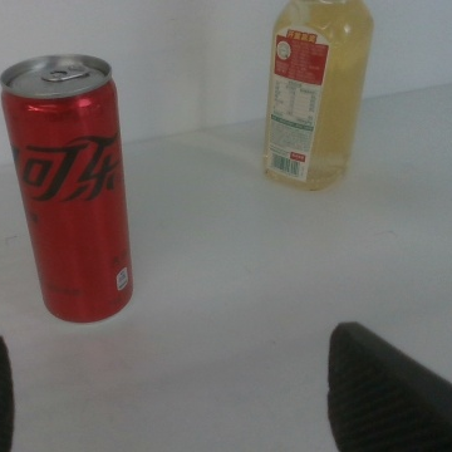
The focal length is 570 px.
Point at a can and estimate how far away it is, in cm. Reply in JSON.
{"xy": [70, 188], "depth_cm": 27.8}
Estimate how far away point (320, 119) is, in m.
0.41
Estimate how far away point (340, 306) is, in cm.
34.9
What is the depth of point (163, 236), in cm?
42.7
